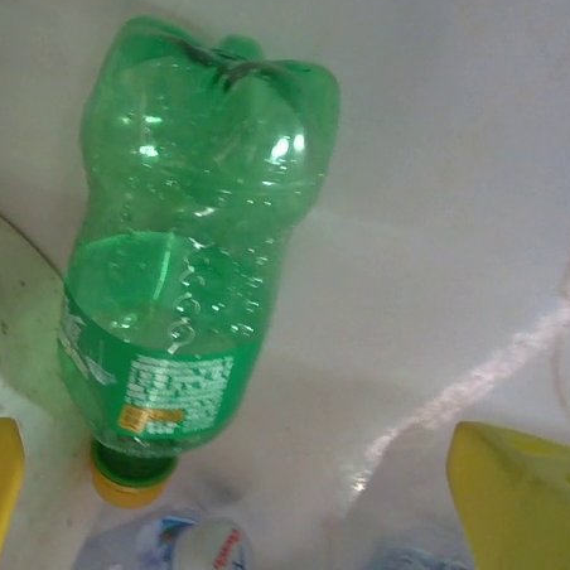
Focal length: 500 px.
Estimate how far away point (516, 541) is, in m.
0.07
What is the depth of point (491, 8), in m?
0.12
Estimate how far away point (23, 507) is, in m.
0.15
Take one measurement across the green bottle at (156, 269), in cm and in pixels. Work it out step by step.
True span ≈ 14.4 cm
Opposite edges: (90, 446), (244, 37)
Span in the image = √((244 - 90)² + (446 - 37)²) = 437 px
